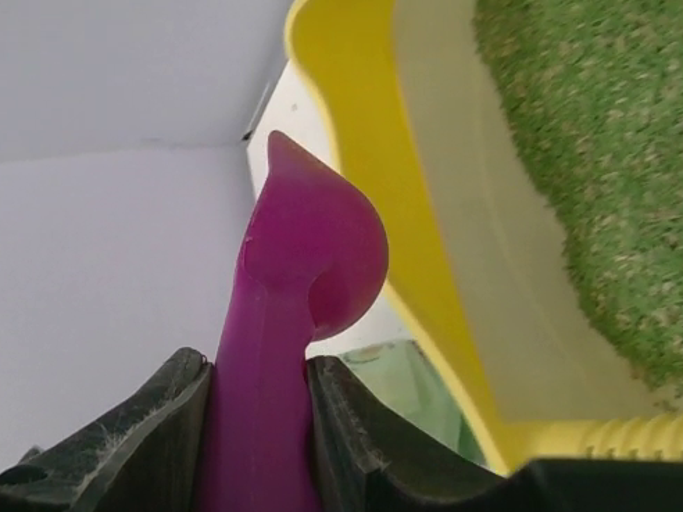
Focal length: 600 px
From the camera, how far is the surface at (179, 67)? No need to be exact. around 84 centimeters
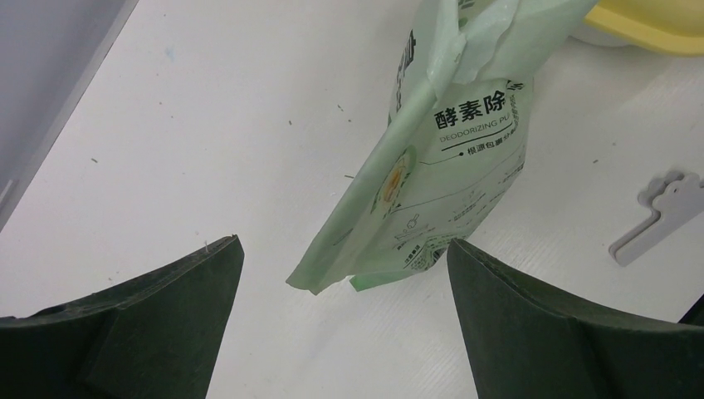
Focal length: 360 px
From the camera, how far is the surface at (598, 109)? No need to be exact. around 36 centimeters
